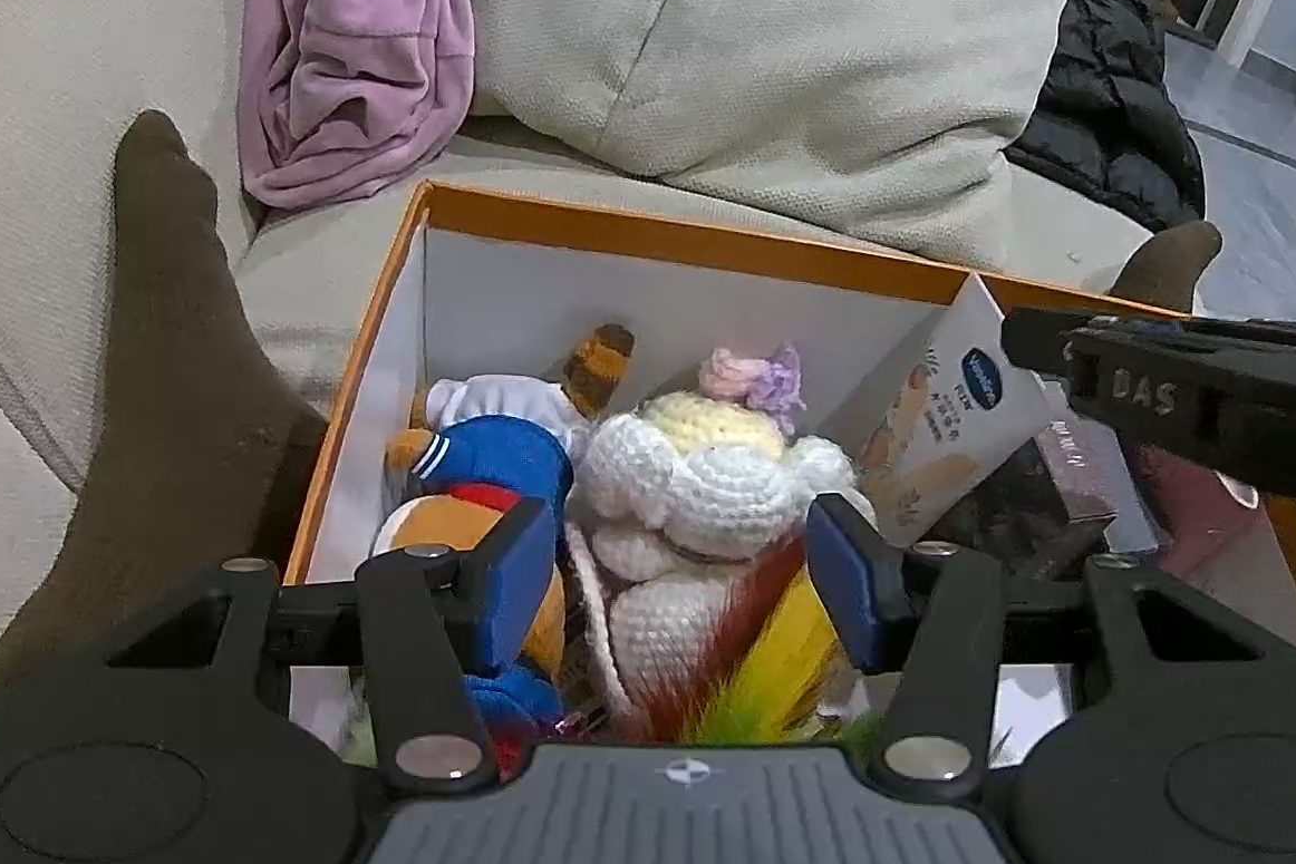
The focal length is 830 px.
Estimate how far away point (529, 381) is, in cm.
26.4
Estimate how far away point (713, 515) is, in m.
0.229
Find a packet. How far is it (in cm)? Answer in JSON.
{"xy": [950, 420], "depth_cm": 26.4}
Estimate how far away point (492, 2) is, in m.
0.410
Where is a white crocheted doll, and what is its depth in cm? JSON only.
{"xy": [716, 476], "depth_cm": 23.3}
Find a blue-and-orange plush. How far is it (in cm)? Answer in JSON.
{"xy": [487, 465], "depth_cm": 23.7}
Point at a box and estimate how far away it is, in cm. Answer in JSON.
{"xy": [683, 242], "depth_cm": 25.1}
